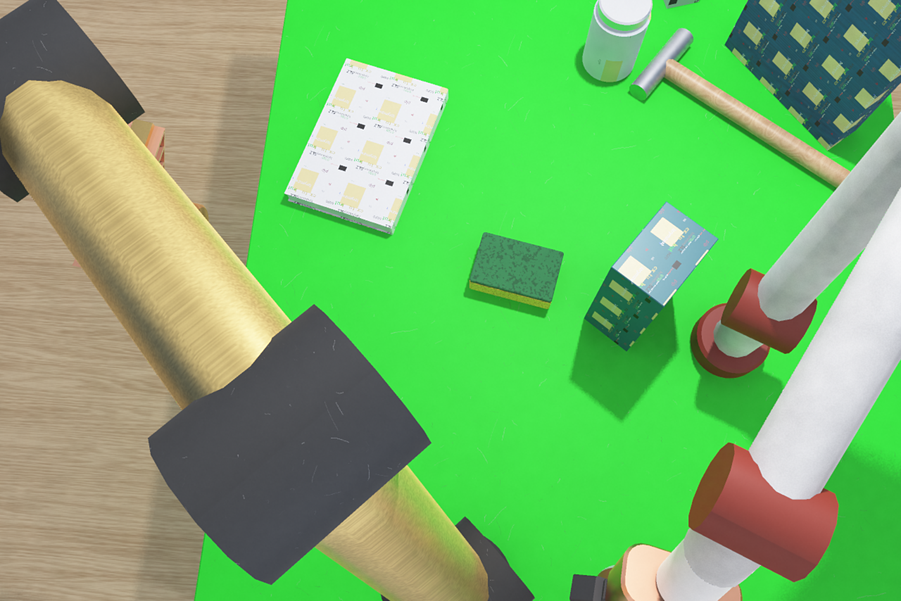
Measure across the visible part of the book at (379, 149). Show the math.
Actual size ≈ 14.6 cm
Edge pixels: (316, 124), (420, 166)
Apparent size = √((420 − 316)² + (166 − 124)²) = 112 px
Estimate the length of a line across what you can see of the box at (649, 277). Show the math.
Actual size ≈ 6.3 cm
Edge pixels: (621, 254), (672, 296)
Apparent size = √((672 − 621)² + (296 − 254)²) = 66 px
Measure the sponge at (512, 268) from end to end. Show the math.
Actual size ≈ 9.9 cm
Edge pixels: (475, 259), (556, 280)
Apparent size = √((556 − 475)² + (280 − 259)²) = 84 px
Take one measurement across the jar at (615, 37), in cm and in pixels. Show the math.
Actual size ≈ 6.7 cm
Edge pixels: (588, 31), (641, 44)
Apparent size = √((641 − 588)² + (44 − 31)²) = 55 px
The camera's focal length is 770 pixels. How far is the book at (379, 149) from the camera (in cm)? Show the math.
Depth = focal length × actual size ÷ apparent size = 770 × 14.6 ÷ 112 = 100.4 cm
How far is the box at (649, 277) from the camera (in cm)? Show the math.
Depth = focal length × actual size ÷ apparent size = 770 × 6.3 ÷ 66 = 73.5 cm
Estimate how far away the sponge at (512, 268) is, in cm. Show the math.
Depth = focal length × actual size ÷ apparent size = 770 × 9.9 ÷ 84 = 90.8 cm
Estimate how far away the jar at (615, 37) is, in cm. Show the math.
Depth = focal length × actual size ÷ apparent size = 770 × 6.7 ÷ 55 = 93.8 cm
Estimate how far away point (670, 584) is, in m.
0.581
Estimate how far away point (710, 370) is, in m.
0.896
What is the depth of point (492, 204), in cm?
97.7
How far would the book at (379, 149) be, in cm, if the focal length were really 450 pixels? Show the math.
Depth = focal length × actual size ÷ apparent size = 450 × 14.6 ÷ 112 = 58.7 cm
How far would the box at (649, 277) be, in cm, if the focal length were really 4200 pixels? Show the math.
Depth = focal length × actual size ÷ apparent size = 4200 × 6.3 ÷ 66 = 400.9 cm
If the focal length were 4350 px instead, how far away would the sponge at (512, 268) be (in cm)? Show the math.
Depth = focal length × actual size ÷ apparent size = 4350 × 9.9 ÷ 84 = 512.7 cm
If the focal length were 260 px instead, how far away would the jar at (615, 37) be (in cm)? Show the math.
Depth = focal length × actual size ÷ apparent size = 260 × 6.7 ÷ 55 = 31.7 cm
